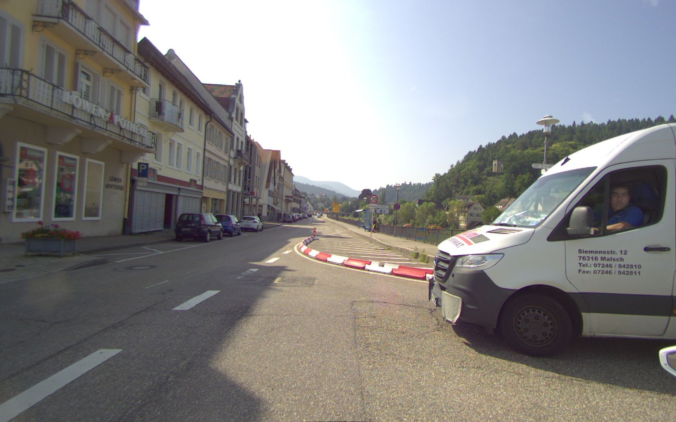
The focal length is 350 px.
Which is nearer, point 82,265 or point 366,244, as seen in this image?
point 82,265

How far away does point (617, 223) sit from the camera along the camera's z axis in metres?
3.98

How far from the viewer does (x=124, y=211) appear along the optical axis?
57.6 feet

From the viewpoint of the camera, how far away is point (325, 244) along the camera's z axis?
18.6m

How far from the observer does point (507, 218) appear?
197 inches

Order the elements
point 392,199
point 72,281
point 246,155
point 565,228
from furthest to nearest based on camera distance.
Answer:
point 246,155, point 392,199, point 72,281, point 565,228

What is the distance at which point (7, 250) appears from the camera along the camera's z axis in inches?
391

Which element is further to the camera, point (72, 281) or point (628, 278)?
point (72, 281)

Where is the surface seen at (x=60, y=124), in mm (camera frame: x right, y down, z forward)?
(-9633, -2938, 11928)

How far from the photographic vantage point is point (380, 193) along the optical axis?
24.0m

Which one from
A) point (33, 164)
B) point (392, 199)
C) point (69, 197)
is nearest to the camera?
point (33, 164)

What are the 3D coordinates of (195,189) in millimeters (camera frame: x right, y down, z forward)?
(-11357, -1849, 27134)

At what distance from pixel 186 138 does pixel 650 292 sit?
2691 centimetres

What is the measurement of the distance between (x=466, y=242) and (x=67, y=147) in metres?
15.6

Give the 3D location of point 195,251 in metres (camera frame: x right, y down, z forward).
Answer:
(-5.72, 1.43, 13.69)

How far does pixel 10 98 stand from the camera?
10.9 meters

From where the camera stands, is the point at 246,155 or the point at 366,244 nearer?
the point at 366,244

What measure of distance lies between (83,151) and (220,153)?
2073 centimetres

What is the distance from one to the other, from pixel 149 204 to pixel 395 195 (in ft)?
60.1

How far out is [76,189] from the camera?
14.1 m

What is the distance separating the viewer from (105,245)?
42.8 ft

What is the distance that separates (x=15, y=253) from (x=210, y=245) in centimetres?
715

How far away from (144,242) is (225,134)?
22442 millimetres
